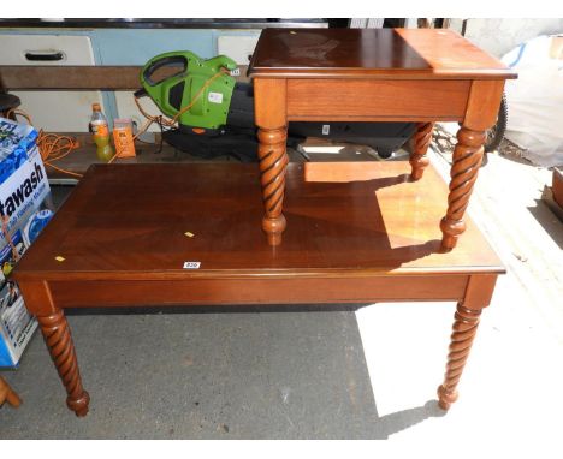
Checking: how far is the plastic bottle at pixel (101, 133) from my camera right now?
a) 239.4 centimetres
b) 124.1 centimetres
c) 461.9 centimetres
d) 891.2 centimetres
a

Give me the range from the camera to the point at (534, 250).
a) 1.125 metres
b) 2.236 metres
b

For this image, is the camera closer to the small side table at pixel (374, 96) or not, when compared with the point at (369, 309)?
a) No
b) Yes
b

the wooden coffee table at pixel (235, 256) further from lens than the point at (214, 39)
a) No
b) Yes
a

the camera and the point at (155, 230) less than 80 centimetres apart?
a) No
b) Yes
a

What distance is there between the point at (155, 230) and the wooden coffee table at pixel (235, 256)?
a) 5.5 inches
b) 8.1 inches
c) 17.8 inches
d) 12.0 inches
b

